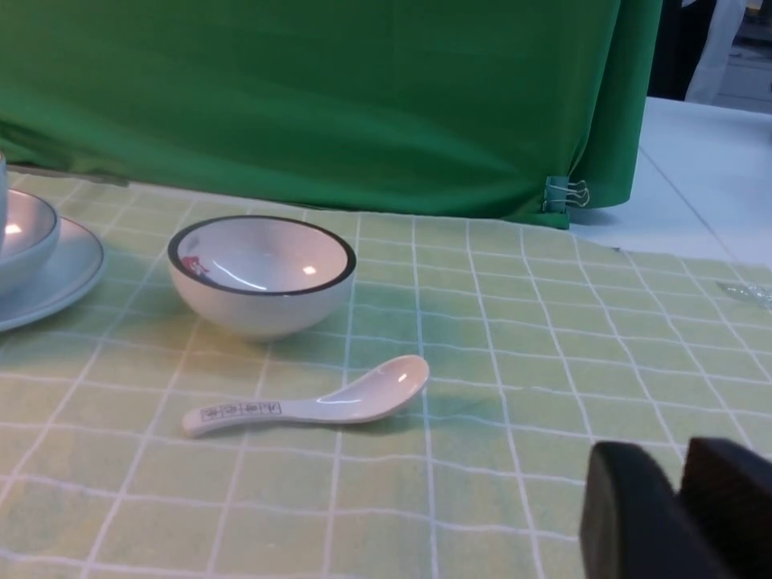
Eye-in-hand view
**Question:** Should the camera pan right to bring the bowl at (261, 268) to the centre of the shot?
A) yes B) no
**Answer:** B)

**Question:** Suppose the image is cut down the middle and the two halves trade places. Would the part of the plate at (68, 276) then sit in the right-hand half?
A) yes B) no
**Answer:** A)

